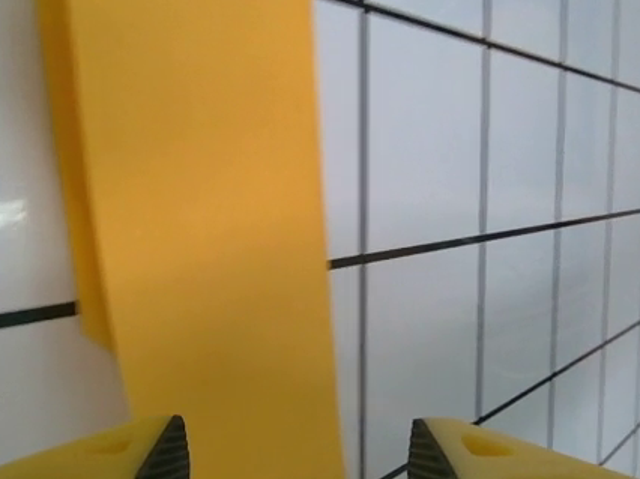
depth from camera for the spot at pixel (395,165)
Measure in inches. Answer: 10.0
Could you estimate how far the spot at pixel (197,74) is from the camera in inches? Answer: 6.7
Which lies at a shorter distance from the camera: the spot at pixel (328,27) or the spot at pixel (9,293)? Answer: spot at pixel (9,293)
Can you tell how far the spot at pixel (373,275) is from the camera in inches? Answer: 9.8
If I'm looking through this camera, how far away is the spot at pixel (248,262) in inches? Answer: 7.5
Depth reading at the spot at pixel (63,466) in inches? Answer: 2.8
